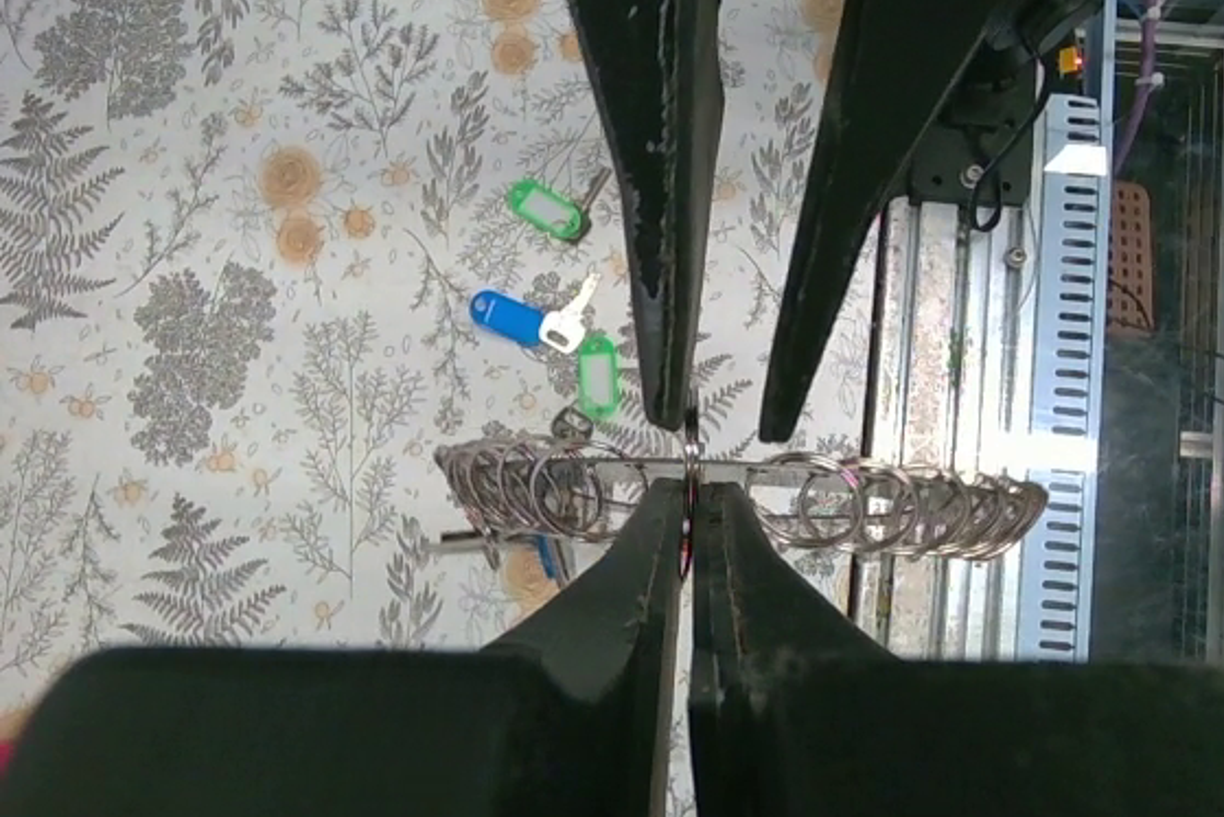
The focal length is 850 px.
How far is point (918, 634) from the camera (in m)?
0.477
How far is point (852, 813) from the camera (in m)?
0.030
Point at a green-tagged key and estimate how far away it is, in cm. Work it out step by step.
Location: (601, 393)
Edge pixels: (598, 336), (598, 419)
Span in the image = 419 - 336 = 83 px
True span ≈ 4.9 cm
Depth = focal length × true span / span in the image = 850 × 4.9 / 83 = 50.2 cm
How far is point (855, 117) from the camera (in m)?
0.095
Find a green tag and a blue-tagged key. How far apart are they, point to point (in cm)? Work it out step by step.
Green tag: at (548, 211), depth ≈ 51.7 cm
Blue-tagged key: at (498, 312), depth ≈ 50.2 cm
Difference across the image ≈ 6.8 cm
Depth difference = 51.7 - 50.2 = 1.5 cm
Total distance = √(difference across the image² + depth difference²) = √(6.8² + 1.5²) = 7.0 cm
